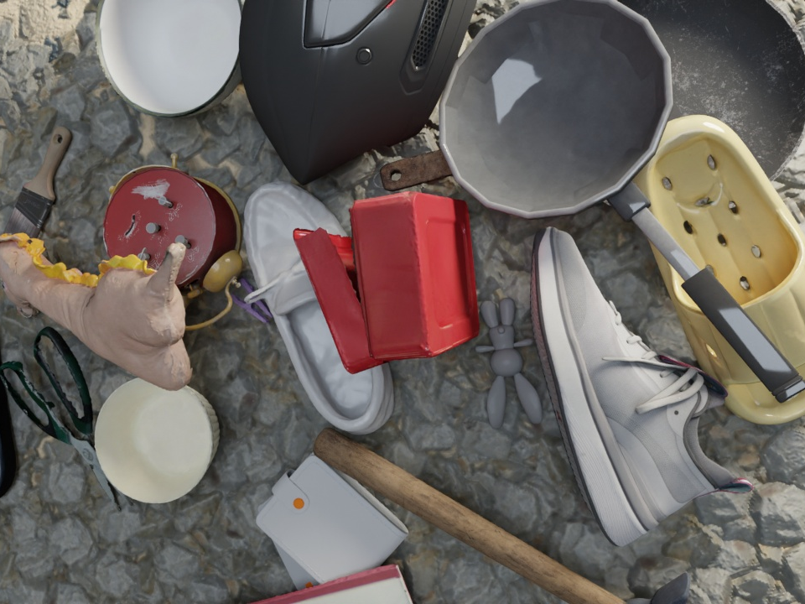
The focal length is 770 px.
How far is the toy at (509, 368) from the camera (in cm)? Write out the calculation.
Edge pixels: (482, 302), (500, 427)
Real span ≈ 11.0 cm
Span in the image = √((500 − 482)² + (427 − 302)²) = 126 px
Depth = focal length × real span / span in the image = 770 × 11.0 / 126 = 67.2 cm
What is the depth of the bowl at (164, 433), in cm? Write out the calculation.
Edge pixels: (94, 439), (219, 439)
Real span ≈ 11.7 cm
Span in the image = 219 − 94 = 125 px
Depth = focal length × real span / span in the image = 770 × 11.7 / 125 = 72.1 cm
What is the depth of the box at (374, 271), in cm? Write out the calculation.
Edge pixels: (305, 270), (471, 234)
Real span ≈ 13.8 cm
Span in the image = √((471 − 305)² + (270 − 234)²) = 170 px
Depth = focal length × real span / span in the image = 770 × 13.8 / 170 = 62.5 cm
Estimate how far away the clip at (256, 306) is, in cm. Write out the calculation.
Edge pixels: (234, 280), (268, 323)
Real span ≈ 5.2 cm
Span in the image = √((268 − 234)² + (323 − 280)²) = 55 px
Depth = focal length × real span / span in the image = 770 × 5.2 / 55 = 72.8 cm
